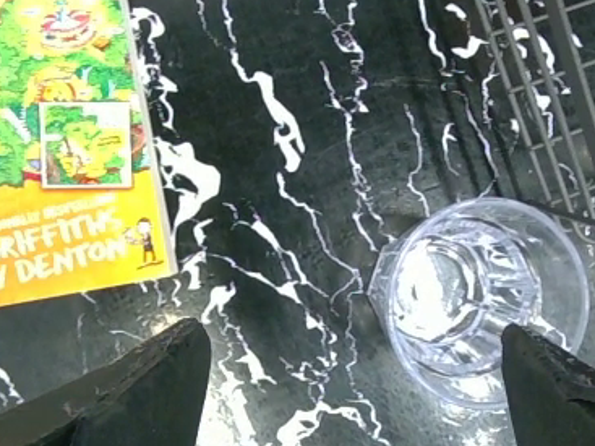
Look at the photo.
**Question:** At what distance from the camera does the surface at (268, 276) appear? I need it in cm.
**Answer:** 32.5 centimeters

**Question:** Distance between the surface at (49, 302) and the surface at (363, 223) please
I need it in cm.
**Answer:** 15.9 centimeters

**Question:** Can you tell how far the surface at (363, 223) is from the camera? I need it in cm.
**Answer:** 32.9 centimeters

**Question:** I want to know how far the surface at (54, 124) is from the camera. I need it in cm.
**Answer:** 29.8 centimeters

